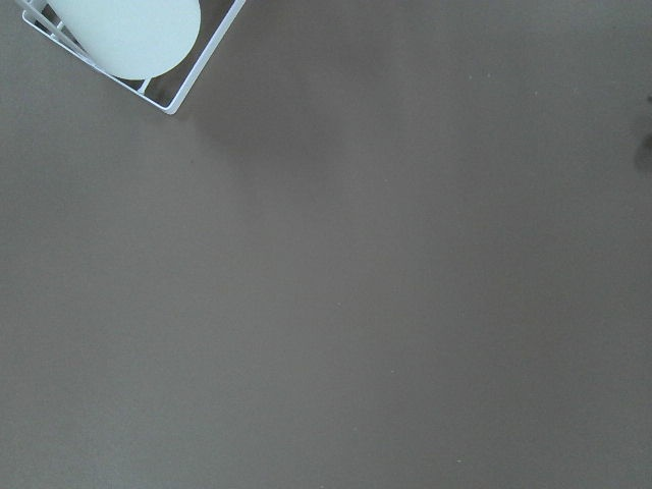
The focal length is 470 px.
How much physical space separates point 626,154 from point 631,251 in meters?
0.080

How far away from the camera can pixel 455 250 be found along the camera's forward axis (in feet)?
1.260

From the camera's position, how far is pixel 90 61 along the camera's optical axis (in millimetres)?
373

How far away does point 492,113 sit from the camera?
15.19 inches

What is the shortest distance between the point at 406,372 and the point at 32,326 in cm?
30.2

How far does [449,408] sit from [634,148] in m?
0.261

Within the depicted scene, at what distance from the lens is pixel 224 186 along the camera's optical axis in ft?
1.249

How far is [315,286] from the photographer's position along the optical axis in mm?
381

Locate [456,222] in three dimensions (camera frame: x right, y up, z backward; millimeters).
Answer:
(106, 20, -384)

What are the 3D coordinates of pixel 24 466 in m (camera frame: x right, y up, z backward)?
(-0.240, -0.174, -0.374)

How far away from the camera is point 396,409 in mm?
382

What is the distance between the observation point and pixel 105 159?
14.91 inches

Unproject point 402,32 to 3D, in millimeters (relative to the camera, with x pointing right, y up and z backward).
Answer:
(62, 175, -385)

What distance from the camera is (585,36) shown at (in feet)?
1.274

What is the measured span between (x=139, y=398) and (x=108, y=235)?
0.132 metres

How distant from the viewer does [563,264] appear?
1.266ft

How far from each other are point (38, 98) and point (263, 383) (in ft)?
0.955

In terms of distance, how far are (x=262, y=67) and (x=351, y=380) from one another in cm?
26.2
